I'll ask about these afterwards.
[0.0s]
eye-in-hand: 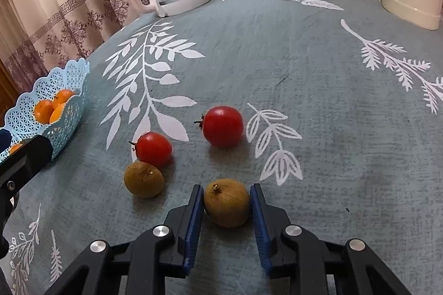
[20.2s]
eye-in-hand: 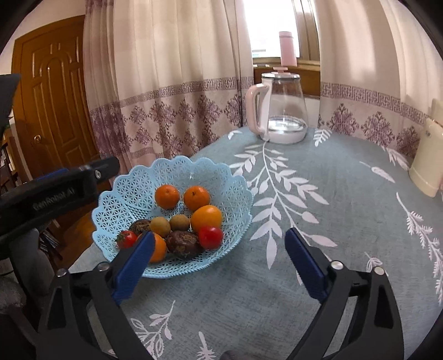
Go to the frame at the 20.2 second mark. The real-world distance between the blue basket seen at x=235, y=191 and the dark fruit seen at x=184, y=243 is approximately 0.108 m.
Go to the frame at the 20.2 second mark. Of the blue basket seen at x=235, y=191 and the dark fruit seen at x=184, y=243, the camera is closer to the dark fruit.
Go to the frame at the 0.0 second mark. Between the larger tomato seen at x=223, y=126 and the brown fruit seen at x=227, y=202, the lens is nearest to the brown fruit.
